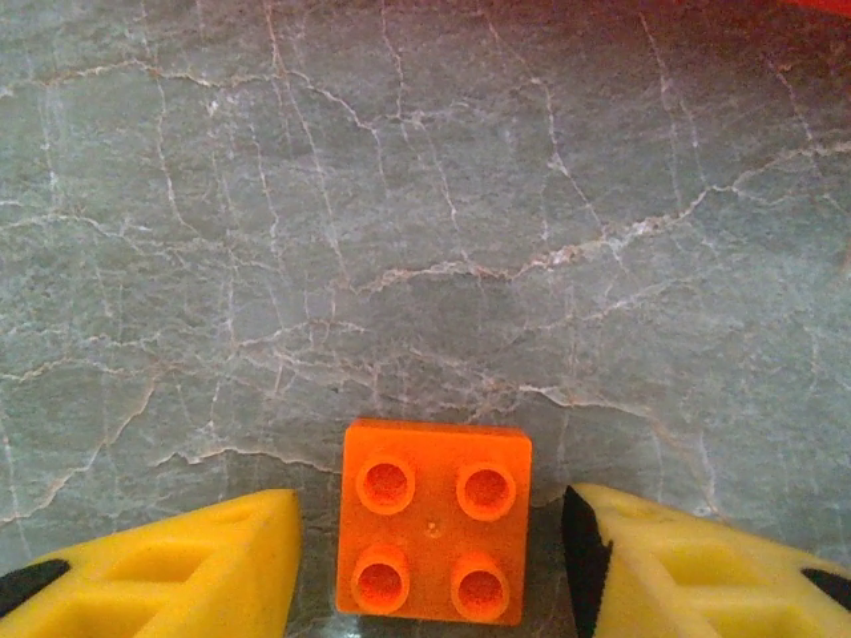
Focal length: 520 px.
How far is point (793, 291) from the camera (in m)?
0.095
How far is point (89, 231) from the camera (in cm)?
9.9
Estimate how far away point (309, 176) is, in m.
0.098
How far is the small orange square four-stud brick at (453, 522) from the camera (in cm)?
8.6
